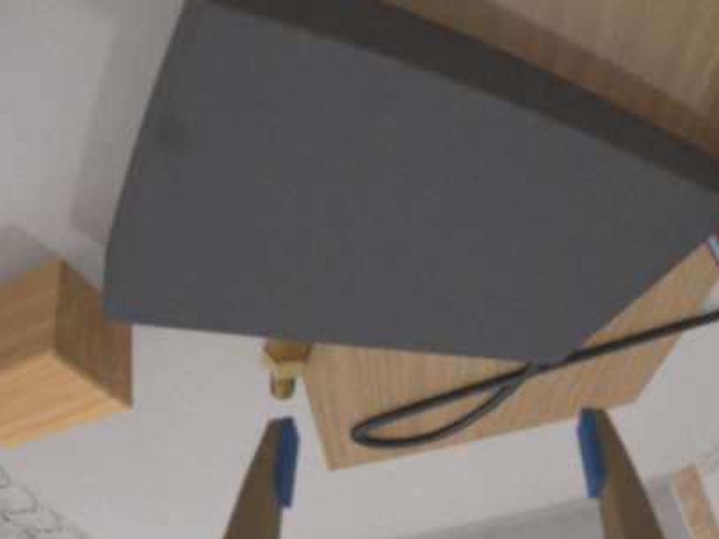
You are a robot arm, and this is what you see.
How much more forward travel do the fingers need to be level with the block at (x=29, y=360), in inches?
Approximately 1.4 inches
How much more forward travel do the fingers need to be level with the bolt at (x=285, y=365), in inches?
Approximately 3.5 inches
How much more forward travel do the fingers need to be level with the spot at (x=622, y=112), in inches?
Approximately 4.1 inches
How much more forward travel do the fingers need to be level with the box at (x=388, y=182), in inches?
Approximately 2.4 inches
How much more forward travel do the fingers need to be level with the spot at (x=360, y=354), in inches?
Approximately 4.8 inches
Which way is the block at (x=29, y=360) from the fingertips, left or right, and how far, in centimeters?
Left: 12.8 centimeters
